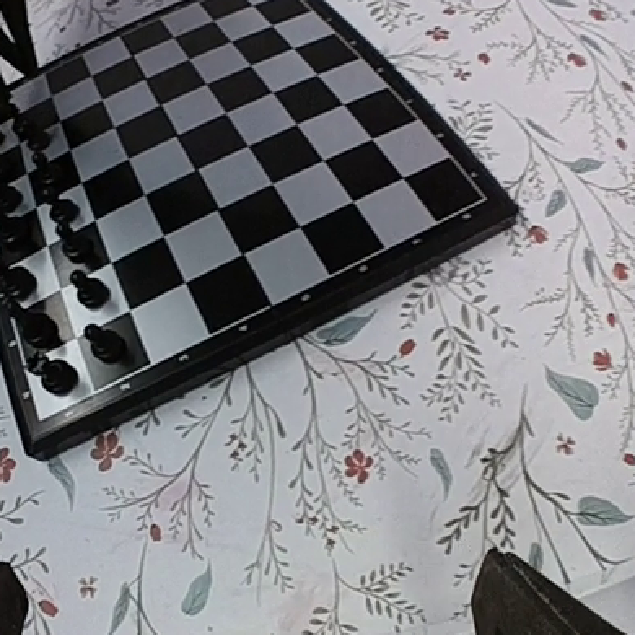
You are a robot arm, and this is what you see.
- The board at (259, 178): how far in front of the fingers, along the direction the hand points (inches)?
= 9.3
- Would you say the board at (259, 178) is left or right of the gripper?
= right
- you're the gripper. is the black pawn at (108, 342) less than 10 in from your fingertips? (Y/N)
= Y
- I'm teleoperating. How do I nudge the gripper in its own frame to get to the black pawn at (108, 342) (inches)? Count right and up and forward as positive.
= [-2.5, -1.5, 6.7]
